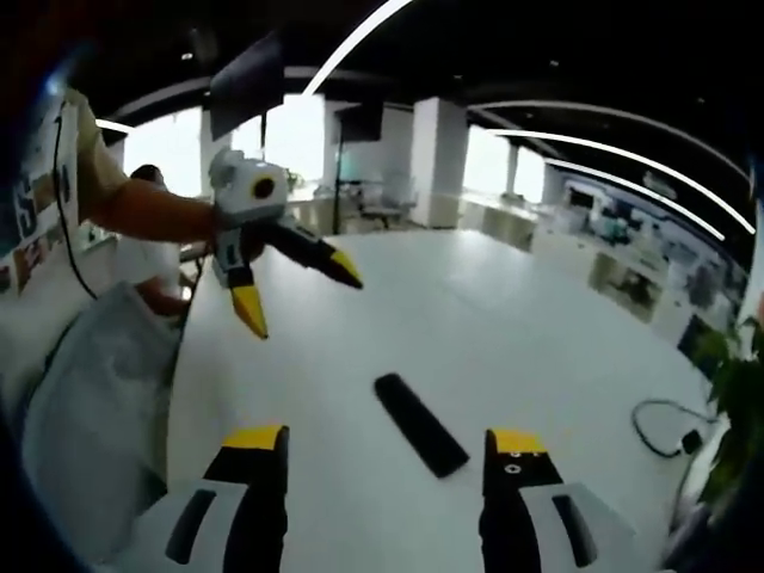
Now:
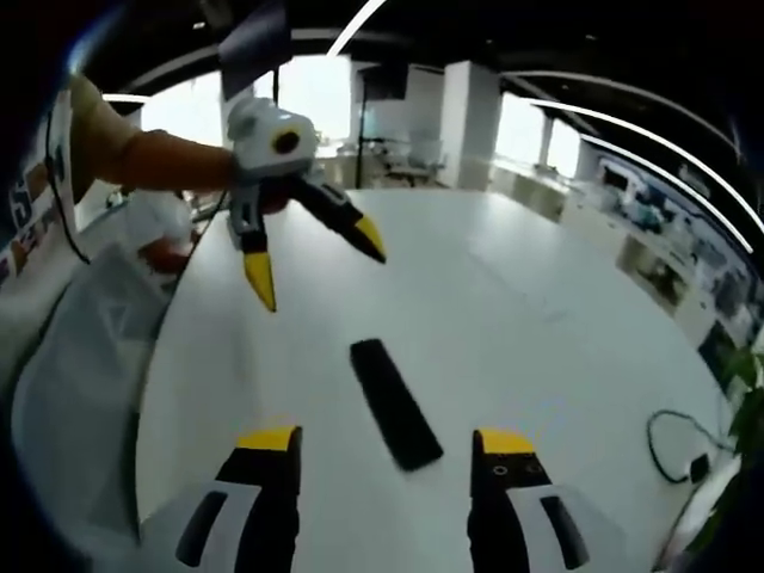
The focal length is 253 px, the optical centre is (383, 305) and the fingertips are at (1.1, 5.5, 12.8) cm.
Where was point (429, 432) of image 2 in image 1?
[454, 443]
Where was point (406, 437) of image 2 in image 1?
[436, 450]
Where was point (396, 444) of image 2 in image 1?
[429, 458]
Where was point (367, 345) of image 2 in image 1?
[387, 380]
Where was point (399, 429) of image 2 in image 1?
[429, 444]
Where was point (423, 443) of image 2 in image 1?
[451, 452]
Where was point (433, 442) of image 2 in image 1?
[460, 450]
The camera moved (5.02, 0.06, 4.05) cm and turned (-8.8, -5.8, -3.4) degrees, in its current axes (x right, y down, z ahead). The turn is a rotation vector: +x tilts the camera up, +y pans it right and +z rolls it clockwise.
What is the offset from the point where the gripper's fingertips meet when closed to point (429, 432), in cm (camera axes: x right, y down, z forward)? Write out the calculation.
In image 1: (454, 443)
Lens distortion: too large to triangulate
Depth by eye ≈ 20.3 cm
Right of the camera ≈ 4.0 cm
Down from the camera ≈ 11.4 cm
Offset = (right, down, depth) - fingertips = (4.0, 11.4, 20.3) - (1.1, 5.5, 12.8) = (2.9, 5.9, 7.5) cm
If I closed now, would that point be between the fingertips? no
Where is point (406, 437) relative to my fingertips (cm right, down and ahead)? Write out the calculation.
In image 1: (436, 450)
Lens distortion: too large to triangulate
Depth by eye ≈ 20.0 cm
Right of the camera ≈ 2.0 cm
Down from the camera ≈ 11.6 cm
Offset = (right, down, depth) - fingertips = (2.0, 11.6, 20.0) - (1.1, 5.5, 12.8) = (0.9, 6.1, 7.2) cm
If I closed now, would that point be between the fingertips? no
